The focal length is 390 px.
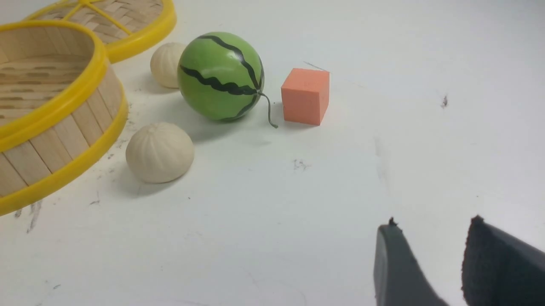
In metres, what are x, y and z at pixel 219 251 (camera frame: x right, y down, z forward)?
(-0.041, 0.062, 0.261)

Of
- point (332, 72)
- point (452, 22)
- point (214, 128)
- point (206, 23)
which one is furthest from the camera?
point (206, 23)

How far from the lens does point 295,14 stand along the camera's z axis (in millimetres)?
513

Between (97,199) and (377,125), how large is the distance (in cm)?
23.8

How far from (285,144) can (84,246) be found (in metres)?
0.171

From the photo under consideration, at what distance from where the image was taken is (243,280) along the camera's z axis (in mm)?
244

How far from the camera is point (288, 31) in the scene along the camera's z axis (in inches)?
18.89

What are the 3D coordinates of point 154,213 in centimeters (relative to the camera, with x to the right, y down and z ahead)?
(-9.5, 4.0, 29.1)

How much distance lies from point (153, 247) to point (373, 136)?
0.194 meters

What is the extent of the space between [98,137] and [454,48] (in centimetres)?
36.5

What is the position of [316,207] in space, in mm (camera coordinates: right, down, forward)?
(26, 34, 279)

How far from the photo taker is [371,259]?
24.5cm

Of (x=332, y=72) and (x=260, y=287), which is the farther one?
(x=332, y=72)

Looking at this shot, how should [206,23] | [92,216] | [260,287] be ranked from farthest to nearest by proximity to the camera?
1. [206,23]
2. [92,216]
3. [260,287]

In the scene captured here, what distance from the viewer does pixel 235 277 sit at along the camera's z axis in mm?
246

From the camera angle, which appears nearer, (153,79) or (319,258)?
(319,258)

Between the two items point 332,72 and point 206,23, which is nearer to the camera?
point 332,72

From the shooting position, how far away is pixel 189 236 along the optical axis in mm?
272

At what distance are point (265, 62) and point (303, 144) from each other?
14.7 cm

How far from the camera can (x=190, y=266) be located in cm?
25.5

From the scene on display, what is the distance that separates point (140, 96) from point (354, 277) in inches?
11.53

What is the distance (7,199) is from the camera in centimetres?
29.9

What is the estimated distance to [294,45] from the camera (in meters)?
0.453
